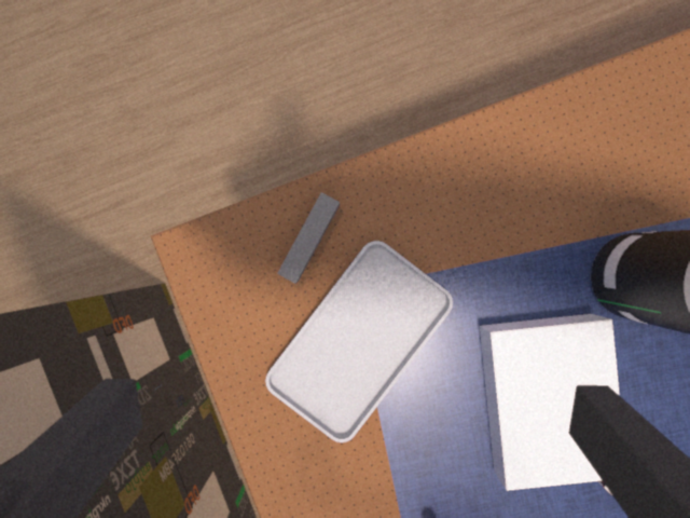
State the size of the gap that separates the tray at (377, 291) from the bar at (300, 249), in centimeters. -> 2.4
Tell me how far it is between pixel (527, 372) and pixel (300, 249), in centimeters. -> 18.6
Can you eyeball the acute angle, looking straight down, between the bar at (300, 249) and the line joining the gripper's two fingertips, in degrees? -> 62
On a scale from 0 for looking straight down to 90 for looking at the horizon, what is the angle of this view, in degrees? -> 1
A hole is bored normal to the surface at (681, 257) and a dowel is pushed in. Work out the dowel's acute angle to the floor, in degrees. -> 0
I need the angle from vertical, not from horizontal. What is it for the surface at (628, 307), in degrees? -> 1
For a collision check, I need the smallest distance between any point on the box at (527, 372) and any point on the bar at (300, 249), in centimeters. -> 14.0
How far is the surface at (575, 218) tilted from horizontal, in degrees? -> 0
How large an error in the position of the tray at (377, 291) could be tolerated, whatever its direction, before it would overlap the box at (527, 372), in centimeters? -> 2.8
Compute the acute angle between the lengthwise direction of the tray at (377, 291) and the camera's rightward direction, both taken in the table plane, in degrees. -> 53
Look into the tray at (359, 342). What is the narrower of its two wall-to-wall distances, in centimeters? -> 7.7
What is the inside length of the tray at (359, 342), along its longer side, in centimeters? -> 13.8
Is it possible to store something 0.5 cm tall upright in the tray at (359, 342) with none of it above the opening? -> Yes
